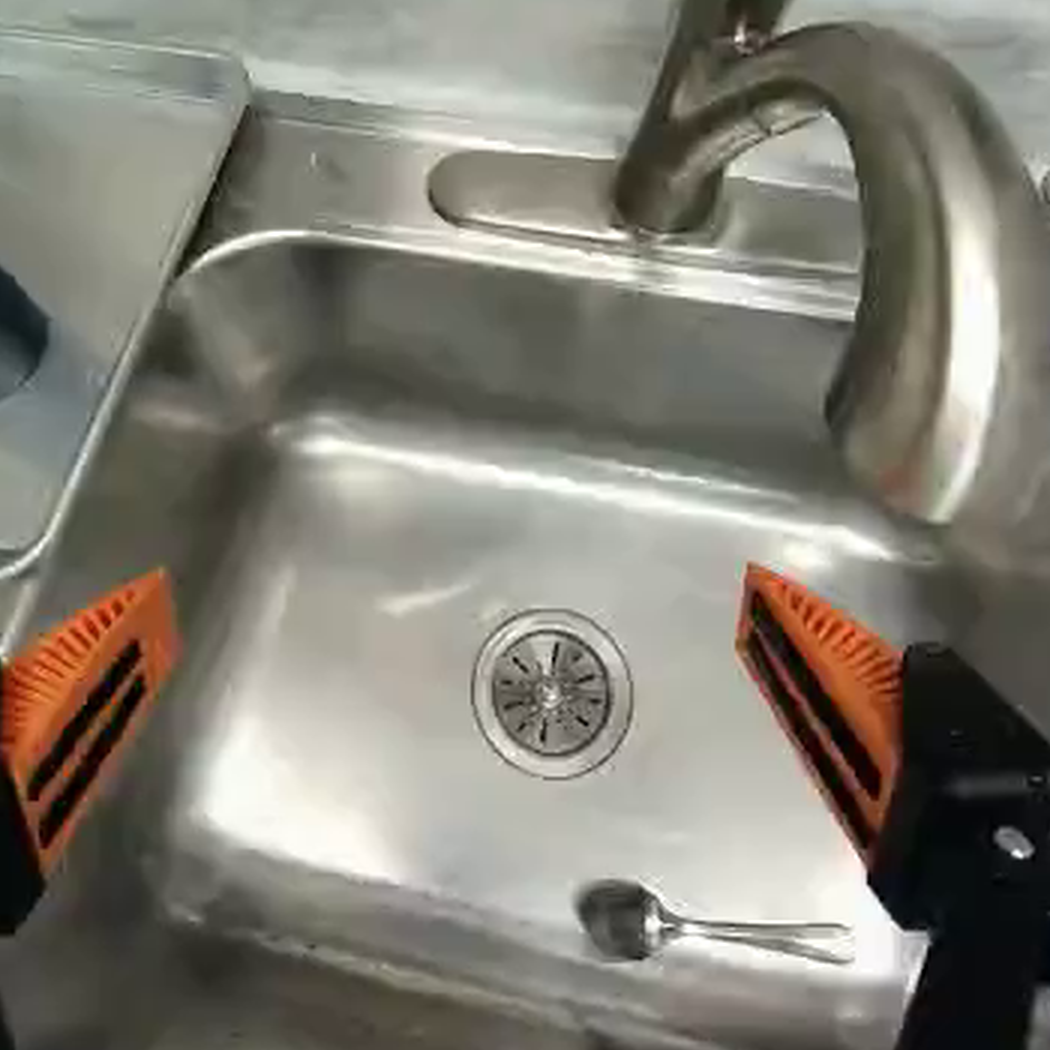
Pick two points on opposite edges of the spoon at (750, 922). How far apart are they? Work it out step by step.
Real span ≈ 16.8 cm
Endpoints: (577, 920), (844, 924)
Apparent span = sqrt((844 - 577)^2 + (924 - 920)^2) = 267 px
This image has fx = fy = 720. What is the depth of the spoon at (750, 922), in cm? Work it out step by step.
Distance from the camera = focal length * real span / apparent span = 720 * 16.8 / 267 = 45.3 cm
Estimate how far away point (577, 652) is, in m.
0.527
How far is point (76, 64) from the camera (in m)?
0.452
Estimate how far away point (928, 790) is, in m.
0.111
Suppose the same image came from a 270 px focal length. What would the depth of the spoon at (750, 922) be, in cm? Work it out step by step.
Distance from the camera = focal length * real span / apparent span = 270 * 16.8 / 267 = 17.0 cm
